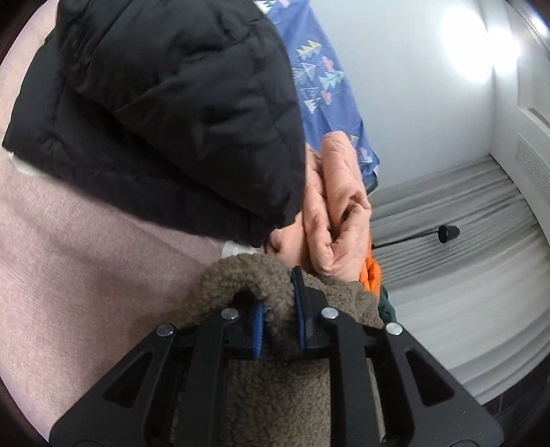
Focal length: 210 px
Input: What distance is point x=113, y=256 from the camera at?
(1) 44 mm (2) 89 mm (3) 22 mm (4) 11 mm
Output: 2
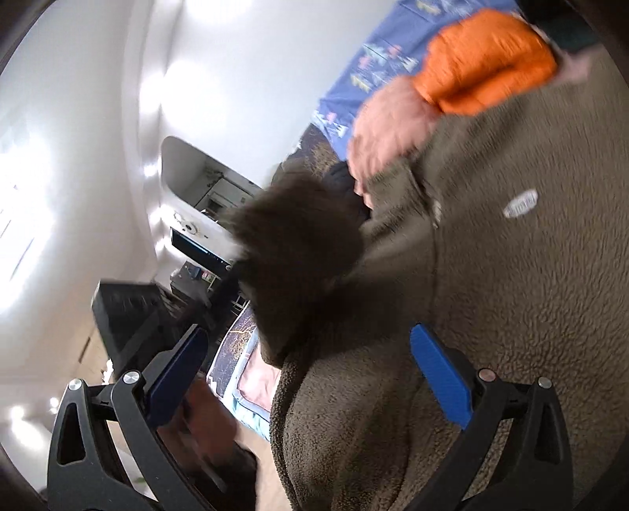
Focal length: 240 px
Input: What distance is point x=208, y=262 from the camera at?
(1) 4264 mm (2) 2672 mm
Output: 1
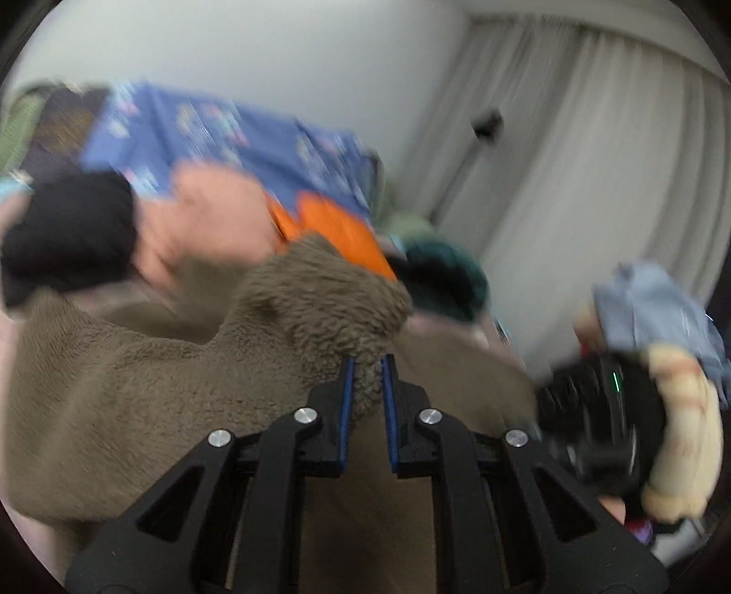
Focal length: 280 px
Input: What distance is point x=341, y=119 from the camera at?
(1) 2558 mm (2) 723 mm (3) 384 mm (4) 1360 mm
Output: 4
